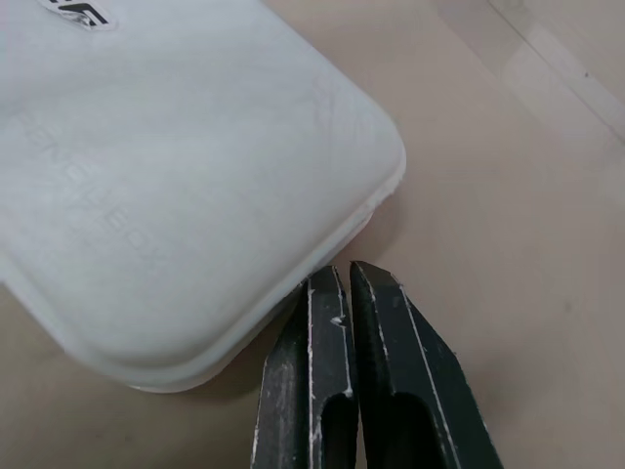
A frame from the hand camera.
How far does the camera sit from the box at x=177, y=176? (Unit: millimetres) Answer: 79 mm
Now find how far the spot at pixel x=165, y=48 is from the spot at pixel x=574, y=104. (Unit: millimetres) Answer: 170 mm
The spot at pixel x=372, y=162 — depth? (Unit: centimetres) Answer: 9 cm
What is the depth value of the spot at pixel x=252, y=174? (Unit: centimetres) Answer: 8 cm
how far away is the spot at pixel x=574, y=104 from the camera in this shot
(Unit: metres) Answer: 0.17 m
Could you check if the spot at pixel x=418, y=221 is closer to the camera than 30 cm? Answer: yes
